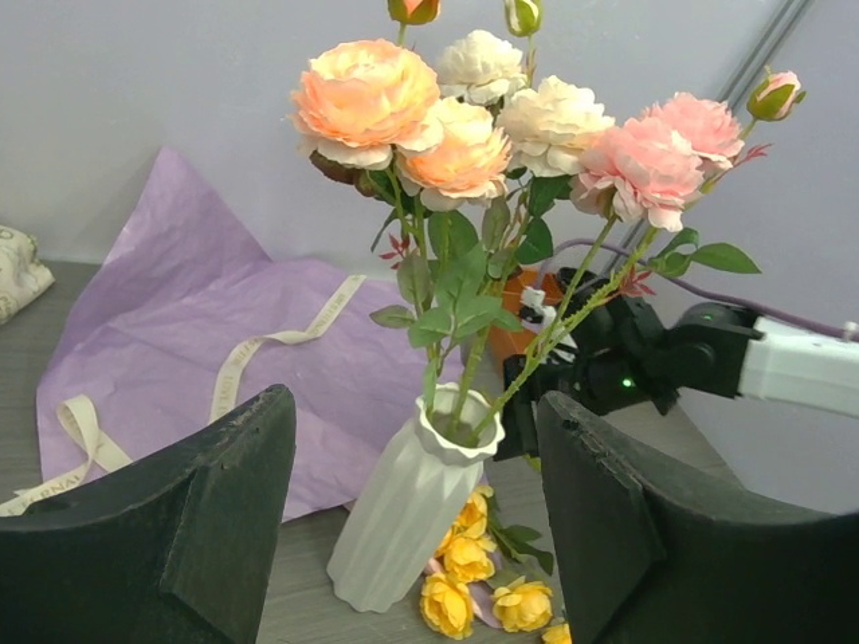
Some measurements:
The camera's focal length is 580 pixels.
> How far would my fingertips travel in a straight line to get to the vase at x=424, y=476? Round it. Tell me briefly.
roughly 0.29 metres
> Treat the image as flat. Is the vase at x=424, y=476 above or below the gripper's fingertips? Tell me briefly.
The vase at x=424, y=476 appears below the gripper's fingertips in the image.
